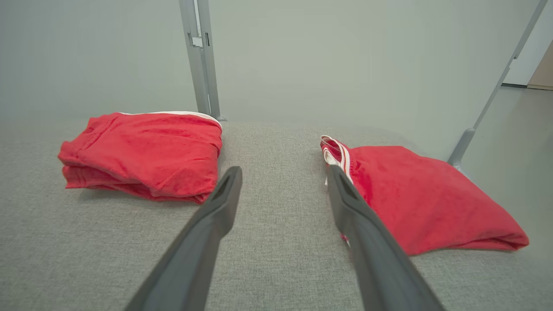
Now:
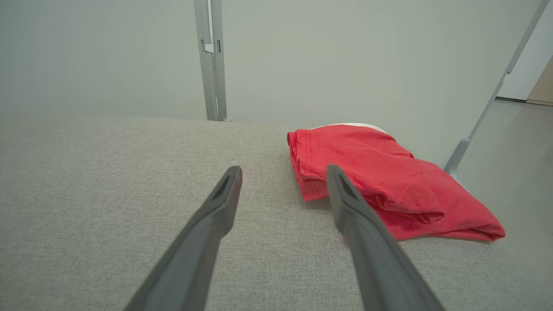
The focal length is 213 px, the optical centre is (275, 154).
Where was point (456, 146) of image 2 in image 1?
[461, 136]
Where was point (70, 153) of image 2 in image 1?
[42, 166]
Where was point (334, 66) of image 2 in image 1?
[331, 57]
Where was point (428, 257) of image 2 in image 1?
[446, 275]
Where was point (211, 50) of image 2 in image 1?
[200, 44]
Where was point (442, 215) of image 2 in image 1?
[461, 225]
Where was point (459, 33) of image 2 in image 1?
[464, 17]
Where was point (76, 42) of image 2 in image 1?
[55, 41]
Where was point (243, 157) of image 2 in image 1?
[235, 160]
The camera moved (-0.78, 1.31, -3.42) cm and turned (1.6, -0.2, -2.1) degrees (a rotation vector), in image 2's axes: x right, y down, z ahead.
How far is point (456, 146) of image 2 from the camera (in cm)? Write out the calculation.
Match in image 1: (461, 136)
Lens distortion: small
With the camera's turn undone = (461, 136) rotated by (-1.6, 0.2, 2.1) degrees = (462, 149)
Parallax in x = 462 - 456 = 6 px, too small to triangulate
Estimated depth ≈ 81.3 cm
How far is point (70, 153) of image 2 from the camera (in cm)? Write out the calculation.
Match in image 1: (42, 166)
Lens distortion: too large to triangulate
Estimated depth ≈ 30.4 cm
